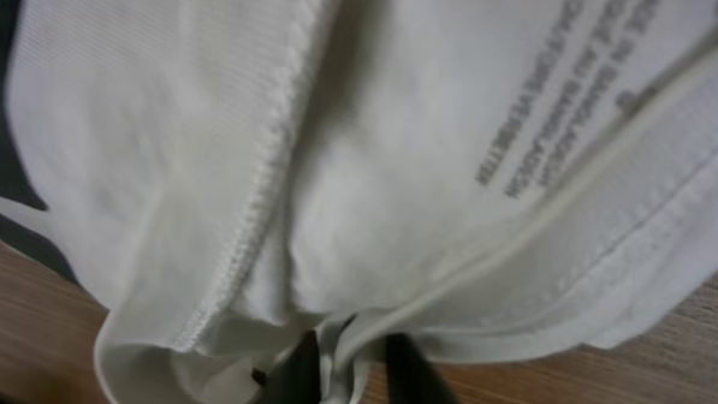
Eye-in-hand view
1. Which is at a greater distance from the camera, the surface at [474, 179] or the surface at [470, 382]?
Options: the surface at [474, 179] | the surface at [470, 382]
the surface at [470, 382]
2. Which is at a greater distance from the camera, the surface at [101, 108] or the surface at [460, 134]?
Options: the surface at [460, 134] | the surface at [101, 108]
the surface at [101, 108]
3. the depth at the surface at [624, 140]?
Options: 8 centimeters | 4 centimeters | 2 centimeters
8 centimeters
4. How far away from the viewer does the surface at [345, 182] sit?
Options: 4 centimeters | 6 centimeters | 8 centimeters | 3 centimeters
8 centimeters
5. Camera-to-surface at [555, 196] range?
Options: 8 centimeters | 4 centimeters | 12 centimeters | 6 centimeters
8 centimeters
